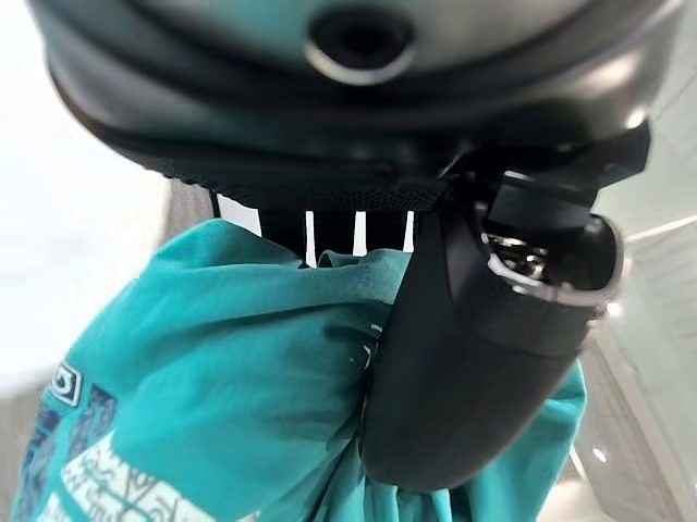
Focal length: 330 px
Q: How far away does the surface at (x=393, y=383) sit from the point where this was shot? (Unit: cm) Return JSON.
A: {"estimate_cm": 8.0}
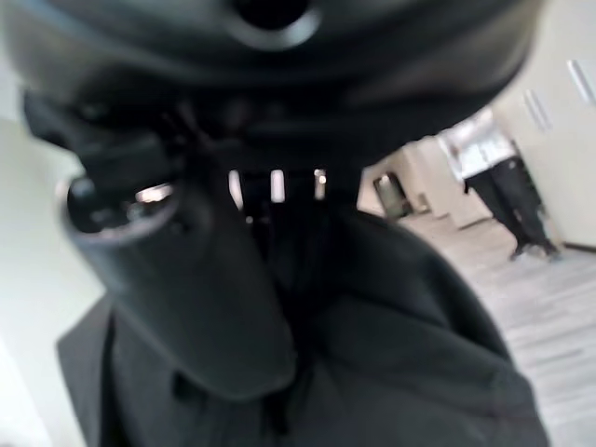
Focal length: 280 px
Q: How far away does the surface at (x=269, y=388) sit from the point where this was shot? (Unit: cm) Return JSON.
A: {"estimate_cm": 8.4}
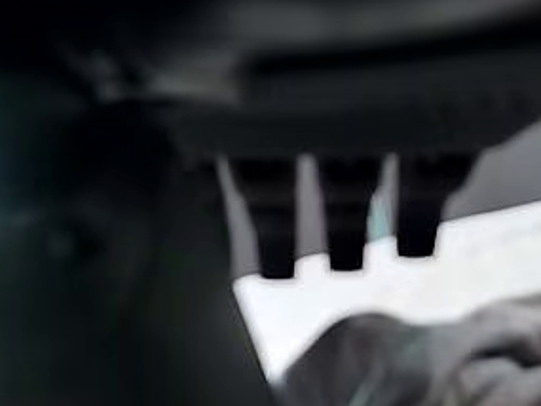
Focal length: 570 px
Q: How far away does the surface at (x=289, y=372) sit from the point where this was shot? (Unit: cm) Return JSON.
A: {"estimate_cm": 15.7}
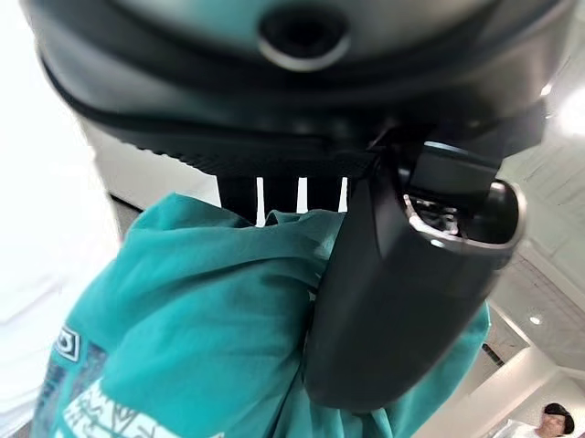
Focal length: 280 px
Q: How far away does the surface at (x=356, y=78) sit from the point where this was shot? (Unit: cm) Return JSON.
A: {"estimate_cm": 5.2}
